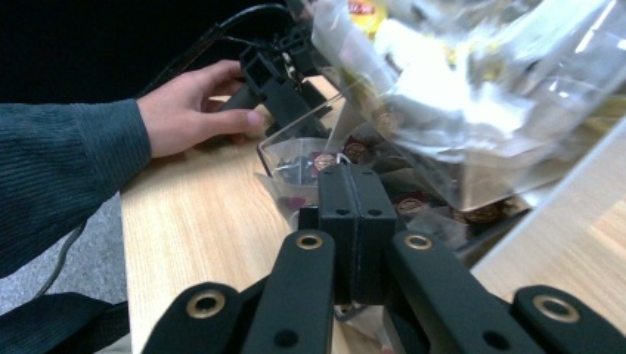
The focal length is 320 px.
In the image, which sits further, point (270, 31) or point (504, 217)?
point (270, 31)

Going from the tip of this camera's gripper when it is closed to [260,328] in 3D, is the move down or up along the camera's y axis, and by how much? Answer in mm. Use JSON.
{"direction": "down", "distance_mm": 17}

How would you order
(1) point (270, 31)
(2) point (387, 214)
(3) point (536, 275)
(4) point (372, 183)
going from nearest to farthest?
(2) point (387, 214)
(4) point (372, 183)
(3) point (536, 275)
(1) point (270, 31)

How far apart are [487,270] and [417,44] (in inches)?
4.34

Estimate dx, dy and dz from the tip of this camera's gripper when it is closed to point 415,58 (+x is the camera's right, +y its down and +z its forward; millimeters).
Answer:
(29, -50, 4)

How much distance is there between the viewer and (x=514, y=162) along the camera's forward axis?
10.8 cm

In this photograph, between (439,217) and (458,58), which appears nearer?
(458,58)

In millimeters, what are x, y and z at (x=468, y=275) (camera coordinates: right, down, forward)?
(30, 19, 61)

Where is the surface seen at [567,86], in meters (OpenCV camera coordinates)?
(0.076, -0.027, 0.095)

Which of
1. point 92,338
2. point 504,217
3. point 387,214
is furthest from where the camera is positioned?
point 92,338

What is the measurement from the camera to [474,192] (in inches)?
4.41

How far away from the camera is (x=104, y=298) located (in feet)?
2.632

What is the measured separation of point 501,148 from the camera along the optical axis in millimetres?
98

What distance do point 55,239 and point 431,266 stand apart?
0.289 m

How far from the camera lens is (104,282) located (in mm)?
831

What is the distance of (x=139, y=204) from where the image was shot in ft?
0.888

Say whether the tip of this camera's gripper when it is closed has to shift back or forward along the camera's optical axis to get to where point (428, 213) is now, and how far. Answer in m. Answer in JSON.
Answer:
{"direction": "forward", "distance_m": 0.035}

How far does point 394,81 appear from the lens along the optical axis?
0.380 feet

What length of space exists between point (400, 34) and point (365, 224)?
0.278ft

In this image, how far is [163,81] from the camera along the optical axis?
1.028ft

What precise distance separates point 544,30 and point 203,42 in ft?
0.927

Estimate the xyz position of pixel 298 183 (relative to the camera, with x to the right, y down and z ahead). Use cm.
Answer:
(-0.9, 0.5, 21.4)

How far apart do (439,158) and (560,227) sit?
0.101m

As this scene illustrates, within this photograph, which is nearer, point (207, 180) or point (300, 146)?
point (300, 146)

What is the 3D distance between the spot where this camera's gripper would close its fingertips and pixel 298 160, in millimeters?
113

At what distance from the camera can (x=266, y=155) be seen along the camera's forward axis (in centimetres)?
22.2

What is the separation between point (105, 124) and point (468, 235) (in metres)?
0.262
